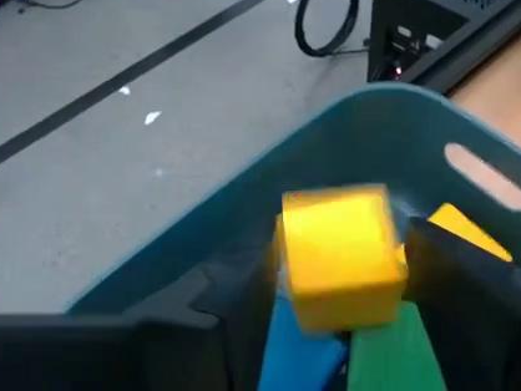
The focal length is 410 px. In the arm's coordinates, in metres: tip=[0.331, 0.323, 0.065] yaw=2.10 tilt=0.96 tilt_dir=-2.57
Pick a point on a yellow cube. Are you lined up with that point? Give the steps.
Yellow cube: pixel (347, 273)
Spot straight below the gripper: (342, 241)
Offset right in the picture ~ 0.001 m
Offset up in the picture ~ -0.012 m
Picture right, in the arm's axes = (cos(yaw), sin(yaw)) = (cos(2.10), sin(2.10)) = (-0.505, 0.863)
Picture up, in the arm's axes = (-sin(yaw), cos(yaw)) = (-0.863, -0.505)
Move = offset right * picture right + offset up * picture up = 0.001 * (-0.505, 0.863) + (-0.012) * (-0.863, -0.505) = (0.010, 0.007) m
Goal = tip + move = (0.331, 0.323) + (0.010, 0.007) = (0.341, 0.330) m
Distance to move = sqrt(0.010**2 + 0.007**2) = 0.012 m
Lined up (within 0.02 m)? 0.012 < 0.02, so yes
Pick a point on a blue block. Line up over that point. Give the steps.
Blue block: pixel (303, 358)
Spot straight below the gripper: (342, 241)
Offset right in the picture ~ -0.012 m
Offset up in the picture ~ -0.024 m
Picture right, in the arm's axes = (cos(yaw), sin(yaw)) = (cos(2.10), sin(2.10)) = (-0.505, 0.863)
Picture up, in the arm's axes = (-sin(yaw), cos(yaw)) = (-0.863, -0.505)
Move = offset right * picture right + offset up * picture up = -0.012 * (-0.505, 0.863) + (-0.024) * (-0.863, -0.505) = (0.027, 0.002) m
Goal = tip + move = (0.331, 0.323) + (0.027, 0.002) = (0.358, 0.325) m
Distance to move = sqrt(0.027**2 + 0.002**2) = 0.027 m
Lined up before the move (within 0.02 m)? 0.027 >= 0.02, so no
